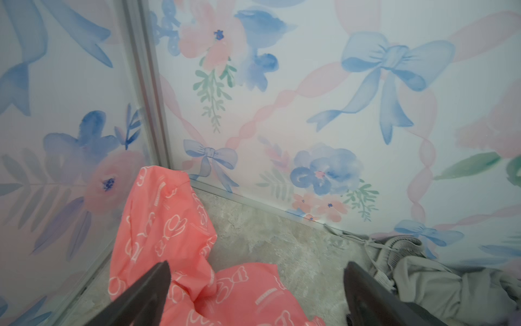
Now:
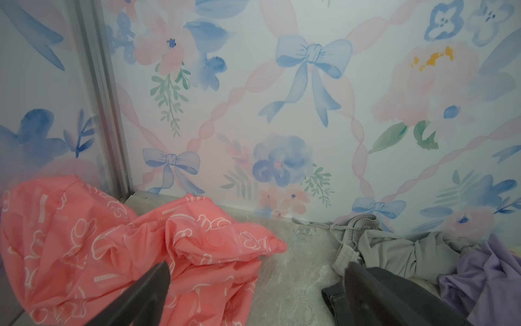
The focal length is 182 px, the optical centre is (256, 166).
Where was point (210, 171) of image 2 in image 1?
[247, 169]
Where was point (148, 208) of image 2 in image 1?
hidden
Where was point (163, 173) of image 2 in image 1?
[201, 163]
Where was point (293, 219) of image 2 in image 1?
[325, 225]
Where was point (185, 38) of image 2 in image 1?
[235, 30]
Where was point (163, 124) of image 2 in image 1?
[204, 119]
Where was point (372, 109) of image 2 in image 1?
[457, 131]
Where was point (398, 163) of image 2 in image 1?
[470, 195]
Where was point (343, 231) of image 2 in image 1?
[378, 249]
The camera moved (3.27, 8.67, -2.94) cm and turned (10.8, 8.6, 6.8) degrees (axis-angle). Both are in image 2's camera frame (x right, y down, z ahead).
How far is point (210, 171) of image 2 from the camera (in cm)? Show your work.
Match in image 1: (247, 169)
Lens distortion: small
Corrected for the turn = (247, 169) rotated by (-10.8, -8.6, -6.8) degrees = (221, 207)
Shift in y = 207 - 171 = 36 px
Pixels from centre = 207 - 166 = 41 px
Depth = (focal length × move down - pixels from centre × move ahead) / shift = (182 × 8.67 - 41 × (-2.94)) / 36 = (1577.94 - (-120.54)) / 36 = 1698.48 / 36 = 47.2 cm
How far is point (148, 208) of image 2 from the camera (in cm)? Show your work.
Match in image 1: hidden, so can't triangulate
Estimated depth ≈ 44.2 cm
